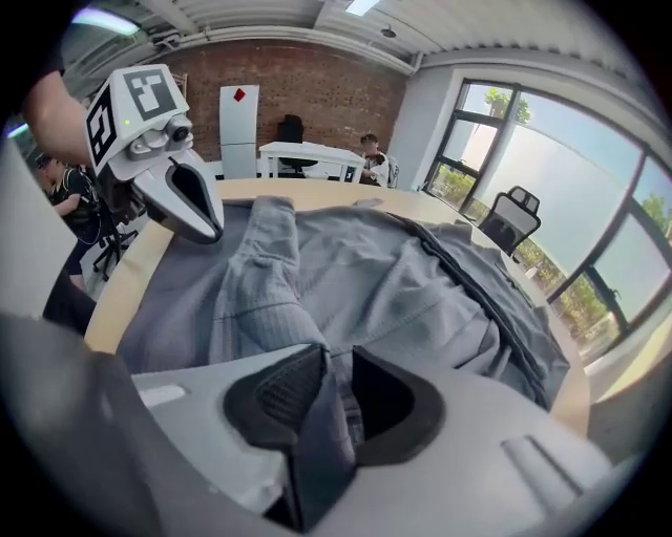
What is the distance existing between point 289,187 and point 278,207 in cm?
19.7

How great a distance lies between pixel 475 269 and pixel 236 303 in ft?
1.26

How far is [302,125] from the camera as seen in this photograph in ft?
7.11

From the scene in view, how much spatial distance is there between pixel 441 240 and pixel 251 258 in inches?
13.90

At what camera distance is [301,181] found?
1.393ft

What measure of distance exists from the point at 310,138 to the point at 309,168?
66.7 cm

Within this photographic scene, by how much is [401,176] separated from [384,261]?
10.551ft

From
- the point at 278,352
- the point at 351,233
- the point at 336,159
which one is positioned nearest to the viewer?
the point at 278,352

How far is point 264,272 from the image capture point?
149 mm

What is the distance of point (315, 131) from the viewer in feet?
7.57

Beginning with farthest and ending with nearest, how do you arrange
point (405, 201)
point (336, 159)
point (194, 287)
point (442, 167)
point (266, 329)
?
point (442, 167) > point (336, 159) > point (405, 201) > point (194, 287) > point (266, 329)

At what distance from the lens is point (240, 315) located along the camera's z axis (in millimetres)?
118

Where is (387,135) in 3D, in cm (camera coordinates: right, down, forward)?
(104.1, -274.1, 260.3)

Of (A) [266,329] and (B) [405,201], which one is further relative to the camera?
(B) [405,201]

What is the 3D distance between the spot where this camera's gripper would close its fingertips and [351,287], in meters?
0.07

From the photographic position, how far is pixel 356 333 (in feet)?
0.44

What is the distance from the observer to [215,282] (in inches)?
5.61

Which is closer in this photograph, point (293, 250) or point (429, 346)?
point (429, 346)

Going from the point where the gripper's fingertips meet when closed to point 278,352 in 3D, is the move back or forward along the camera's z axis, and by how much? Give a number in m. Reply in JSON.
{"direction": "back", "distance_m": 0.024}

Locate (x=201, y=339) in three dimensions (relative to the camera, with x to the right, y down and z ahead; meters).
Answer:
(-0.110, 0.057, 0.098)

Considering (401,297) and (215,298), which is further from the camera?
(401,297)

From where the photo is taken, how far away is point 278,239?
186 mm

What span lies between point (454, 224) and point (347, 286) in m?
0.33

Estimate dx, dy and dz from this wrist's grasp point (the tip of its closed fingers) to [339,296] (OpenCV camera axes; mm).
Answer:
(9, -24, 54)

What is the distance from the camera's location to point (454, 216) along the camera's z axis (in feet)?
1.70

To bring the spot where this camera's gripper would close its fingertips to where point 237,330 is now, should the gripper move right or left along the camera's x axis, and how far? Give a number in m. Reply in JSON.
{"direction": "left", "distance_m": 0.074}

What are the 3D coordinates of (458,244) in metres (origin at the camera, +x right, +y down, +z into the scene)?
(0.266, -0.052, 0.296)
